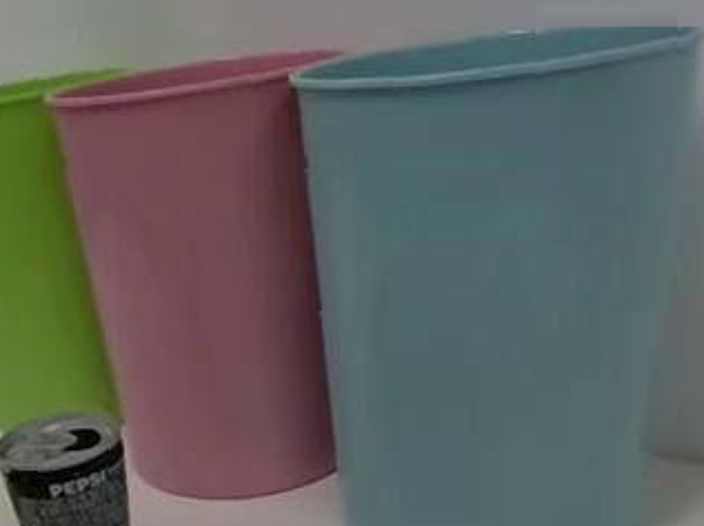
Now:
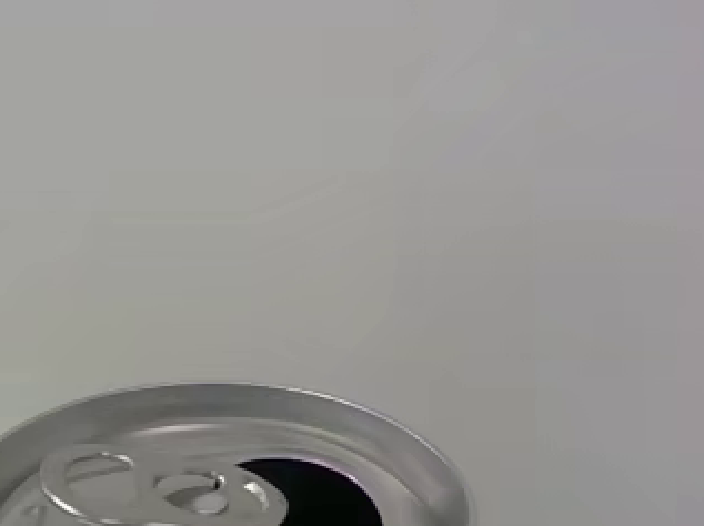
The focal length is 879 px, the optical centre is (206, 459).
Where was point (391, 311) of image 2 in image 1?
out of view
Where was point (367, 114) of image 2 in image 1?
out of view
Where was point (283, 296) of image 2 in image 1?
out of view
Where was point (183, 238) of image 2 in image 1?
out of view
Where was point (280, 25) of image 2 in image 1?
out of view
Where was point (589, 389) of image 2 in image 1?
out of view
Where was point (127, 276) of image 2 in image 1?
out of view
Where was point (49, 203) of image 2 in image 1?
out of view
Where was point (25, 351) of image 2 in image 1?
out of view
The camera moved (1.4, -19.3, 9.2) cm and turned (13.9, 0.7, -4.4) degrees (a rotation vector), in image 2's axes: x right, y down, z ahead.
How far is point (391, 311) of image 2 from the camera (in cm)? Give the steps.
Same point in image 1: out of view, so can't triangulate
Estimated depth: about 39.7 cm
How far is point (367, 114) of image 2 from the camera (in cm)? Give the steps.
Same point in image 1: out of view, so can't triangulate
Estimated depth: about 38.5 cm
